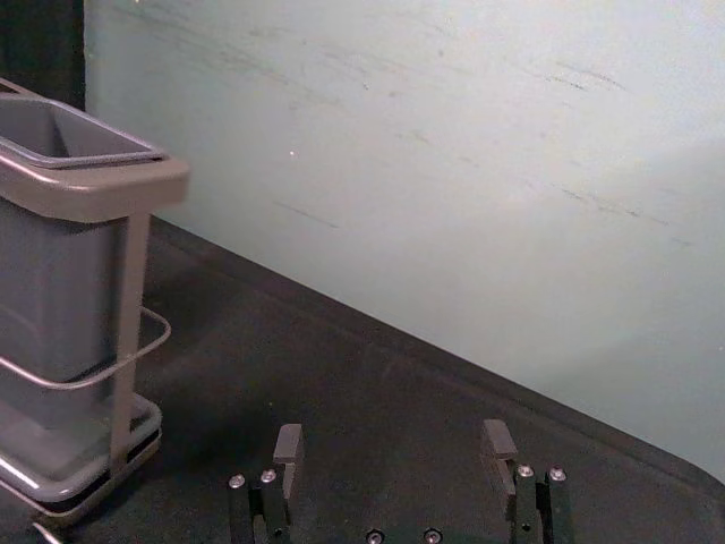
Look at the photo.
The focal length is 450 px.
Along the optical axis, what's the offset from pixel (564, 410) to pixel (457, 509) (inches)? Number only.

-4.7

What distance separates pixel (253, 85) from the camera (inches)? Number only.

27.8

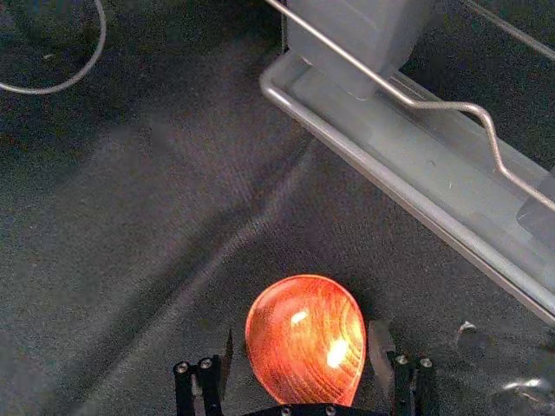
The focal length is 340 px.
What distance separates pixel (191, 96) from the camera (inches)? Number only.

9.4

